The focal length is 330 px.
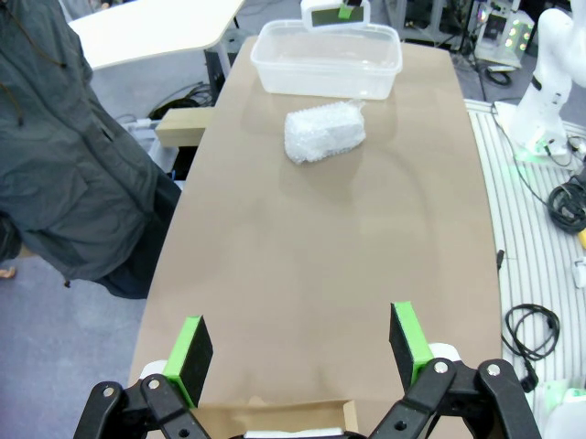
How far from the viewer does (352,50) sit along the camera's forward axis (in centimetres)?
76.6

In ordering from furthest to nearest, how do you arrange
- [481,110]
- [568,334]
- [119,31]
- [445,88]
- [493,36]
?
[493,36] → [119,31] → [481,110] → [445,88] → [568,334]

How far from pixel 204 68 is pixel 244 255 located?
222.2cm

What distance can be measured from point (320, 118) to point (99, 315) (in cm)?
152.7

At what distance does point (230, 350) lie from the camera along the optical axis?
0.483 m

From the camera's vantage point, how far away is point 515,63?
217.5 centimetres

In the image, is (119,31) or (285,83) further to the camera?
(119,31)

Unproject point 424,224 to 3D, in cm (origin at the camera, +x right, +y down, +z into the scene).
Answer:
(22.8, 0.0, 56.2)

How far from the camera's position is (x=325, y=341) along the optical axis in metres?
0.481

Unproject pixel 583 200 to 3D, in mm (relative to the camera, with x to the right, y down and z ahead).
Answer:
(790, -66, 665)

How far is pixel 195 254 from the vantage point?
0.563 m

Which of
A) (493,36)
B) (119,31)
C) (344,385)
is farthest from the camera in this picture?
(493,36)

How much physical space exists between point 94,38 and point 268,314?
4.310ft

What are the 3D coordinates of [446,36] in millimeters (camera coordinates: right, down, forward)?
(1239, -1553, 2237)

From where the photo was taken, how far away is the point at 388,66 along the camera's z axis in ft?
2.253

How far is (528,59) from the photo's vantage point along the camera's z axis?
2306 millimetres

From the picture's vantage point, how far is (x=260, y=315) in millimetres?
506

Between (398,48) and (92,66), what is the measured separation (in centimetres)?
98.5

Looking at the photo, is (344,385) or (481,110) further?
(481,110)

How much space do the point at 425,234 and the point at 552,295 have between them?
0.401 m

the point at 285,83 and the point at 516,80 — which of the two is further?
the point at 516,80

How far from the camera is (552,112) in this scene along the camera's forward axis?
0.657 meters

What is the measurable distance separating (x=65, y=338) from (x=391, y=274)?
1.723 meters
